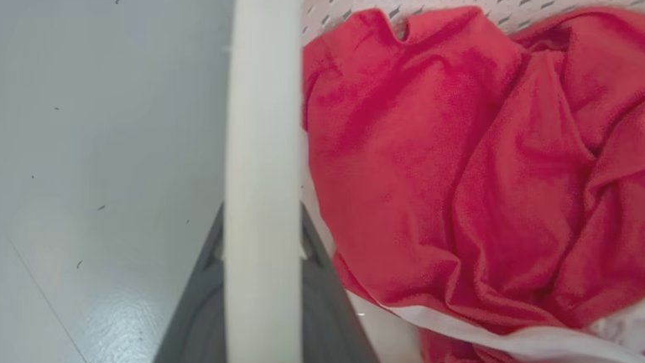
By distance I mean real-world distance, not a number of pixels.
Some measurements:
**How much distance lies between pixel x=379, y=330 and pixel x=108, y=85, point to point? Reply in plain English.**
The vector from pixel x=379, y=330 to pixel x=108, y=85 has a length of 7.2in.

**Distance between pixel x=205, y=60 and pixel x=387, y=74 please
Reply in plain English.**
The distance of pixel x=205, y=60 from pixel x=387, y=74 is about 3.8in.

**Camera-to-pixel x=387, y=74 range? Reply in plain English.**
Seen from the camera, pixel x=387, y=74 lies at a depth of 8.4in.

**Are the camera and pixel x=379, y=330 separated by more than 14in? Write 1 for yes and 0 for no.**
0

**At what distance from the camera does pixel x=205, y=60 appear? Reply in plain English.**
The depth of pixel x=205, y=60 is 8.6in.

**What's the as-the-crow-flies distance from pixel x=54, y=296 to pixel x=417, y=333? Reply in plain English.**
The Euclidean distance from pixel x=54, y=296 to pixel x=417, y=333 measures 7.0in.

**Are the camera and pixel x=54, y=296 more than 4in apart? Write 1 for yes and 0 for no.**
1

